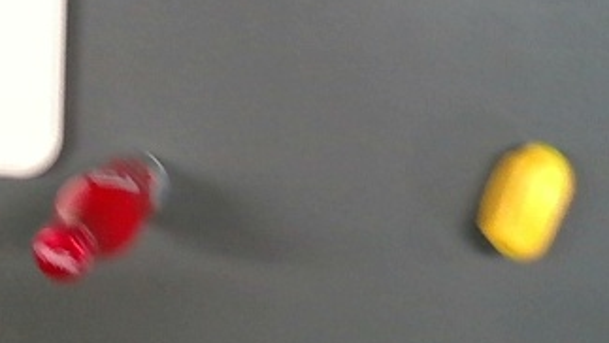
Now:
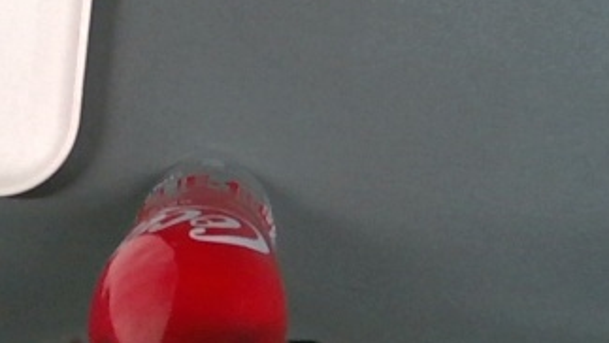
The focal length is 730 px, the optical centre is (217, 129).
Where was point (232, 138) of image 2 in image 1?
[141, 138]
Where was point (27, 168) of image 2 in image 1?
[32, 162]
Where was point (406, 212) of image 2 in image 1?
[236, 172]
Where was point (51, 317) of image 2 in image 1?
hidden
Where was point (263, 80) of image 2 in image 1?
[154, 107]
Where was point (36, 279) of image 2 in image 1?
[45, 218]
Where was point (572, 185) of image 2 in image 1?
[325, 153]
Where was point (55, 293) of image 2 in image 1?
hidden
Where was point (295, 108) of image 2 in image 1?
[172, 120]
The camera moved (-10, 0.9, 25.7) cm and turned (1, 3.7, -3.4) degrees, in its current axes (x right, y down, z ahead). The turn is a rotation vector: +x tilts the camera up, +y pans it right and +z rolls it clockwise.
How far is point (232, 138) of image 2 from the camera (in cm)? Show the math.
Match in image 1: (141, 138)
Lens distortion: small
Corrected for the turn = (141, 138) rotated by (-1, -3.7, 3.4) degrees = (92, 145)
Parallax in x = 92 - 232 = -140 px
Pixels from centre = 92 - 217 = -125 px
Depth = (focal length * move right - pixels from centre * move ahead) / parallax = (730 * (-10) - (-125) * 25.7) / (-140) = (-7300 - (-3212.5)) / (-140) = -4087.5 / (-140) = 29.2 cm
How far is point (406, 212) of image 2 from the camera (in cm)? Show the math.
Match in image 1: (236, 172)
Lens distortion: small
Corrected for the turn = (236, 172) rotated by (-1, -3.7, 3.4) degrees = (186, 184)
Parallax in x = 186 - 406 = -220 px
Pixels from centre = 186 - 217 = -31 px
Depth = (focal length * move right - pixels from centre * move ahead) / parallax = (730 * (-10) - (-31) * 25.7) / (-220) = (-7300 - (-796.7)) / (-220) = -6503.3 / (-220) = 29.6 cm
